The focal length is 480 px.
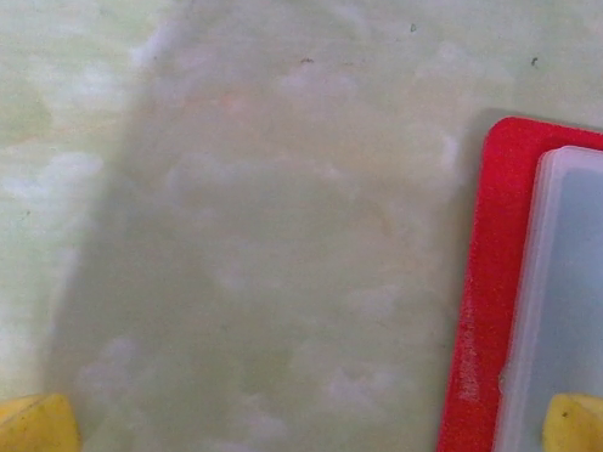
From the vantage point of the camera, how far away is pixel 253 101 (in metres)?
0.101

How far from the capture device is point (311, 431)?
9.7 centimetres

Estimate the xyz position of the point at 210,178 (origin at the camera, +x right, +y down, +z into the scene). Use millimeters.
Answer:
(-19, -10, 99)

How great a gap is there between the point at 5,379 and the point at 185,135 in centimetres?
6.0

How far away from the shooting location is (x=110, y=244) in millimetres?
96

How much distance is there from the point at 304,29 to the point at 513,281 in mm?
69

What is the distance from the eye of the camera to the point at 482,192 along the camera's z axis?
102 millimetres

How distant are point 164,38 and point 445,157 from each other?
6.4 cm

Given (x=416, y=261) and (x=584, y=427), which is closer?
(x=584, y=427)

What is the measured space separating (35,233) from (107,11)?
4.8 centimetres

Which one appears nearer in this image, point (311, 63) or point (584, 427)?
point (584, 427)

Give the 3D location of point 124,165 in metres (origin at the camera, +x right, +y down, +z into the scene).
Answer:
(-0.036, -0.012, 0.097)

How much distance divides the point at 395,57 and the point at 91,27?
0.064 metres

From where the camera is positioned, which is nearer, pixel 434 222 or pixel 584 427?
pixel 584 427

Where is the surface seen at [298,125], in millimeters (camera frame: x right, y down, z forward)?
(-1, -21, 101)

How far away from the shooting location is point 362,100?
0.103 metres

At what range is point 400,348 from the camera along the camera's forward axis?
100 mm

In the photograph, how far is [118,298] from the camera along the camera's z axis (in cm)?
9.5

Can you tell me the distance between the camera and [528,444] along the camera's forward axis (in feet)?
0.328

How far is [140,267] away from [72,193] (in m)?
0.020

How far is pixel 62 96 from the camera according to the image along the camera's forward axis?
0.097 metres
